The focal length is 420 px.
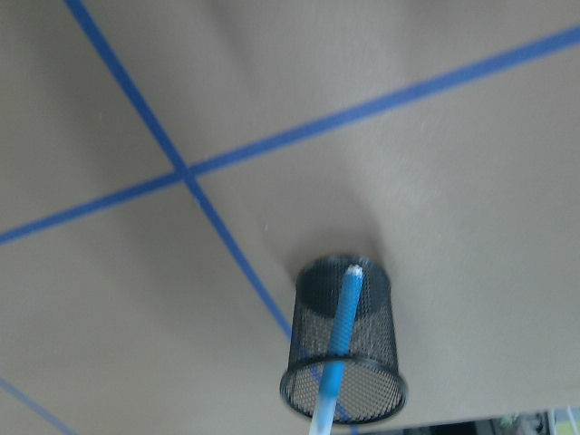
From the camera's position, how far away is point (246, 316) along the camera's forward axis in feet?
1.383

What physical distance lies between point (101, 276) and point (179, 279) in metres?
0.079

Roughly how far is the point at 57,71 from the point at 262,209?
0.170 metres

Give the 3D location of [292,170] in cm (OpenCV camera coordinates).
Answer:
(0.1, -3.3, 30.6)

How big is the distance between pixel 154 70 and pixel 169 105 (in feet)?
0.079

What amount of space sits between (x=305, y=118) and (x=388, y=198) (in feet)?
0.293

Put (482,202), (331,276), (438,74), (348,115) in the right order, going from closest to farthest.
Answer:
(438,74) < (348,115) < (482,202) < (331,276)

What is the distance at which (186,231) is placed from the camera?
35.5 centimetres

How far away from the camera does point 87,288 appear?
1.370 feet

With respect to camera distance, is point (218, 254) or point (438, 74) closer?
point (438, 74)

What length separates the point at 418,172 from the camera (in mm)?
297

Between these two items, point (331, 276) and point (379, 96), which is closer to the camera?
point (379, 96)

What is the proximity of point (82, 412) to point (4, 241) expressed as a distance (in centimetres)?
34.3

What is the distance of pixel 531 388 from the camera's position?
45.2cm

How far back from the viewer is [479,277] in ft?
1.169

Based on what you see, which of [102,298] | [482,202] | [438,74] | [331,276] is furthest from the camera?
[102,298]

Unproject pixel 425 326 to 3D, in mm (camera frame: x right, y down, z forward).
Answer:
(130, 106, 402)

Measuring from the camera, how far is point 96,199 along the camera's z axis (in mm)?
340

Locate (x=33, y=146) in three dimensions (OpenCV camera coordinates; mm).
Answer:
(-193, -52, 313)

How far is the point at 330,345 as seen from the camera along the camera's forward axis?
0.285 meters

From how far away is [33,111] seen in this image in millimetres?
295

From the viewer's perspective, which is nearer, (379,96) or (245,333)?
(379,96)

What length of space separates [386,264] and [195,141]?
186mm
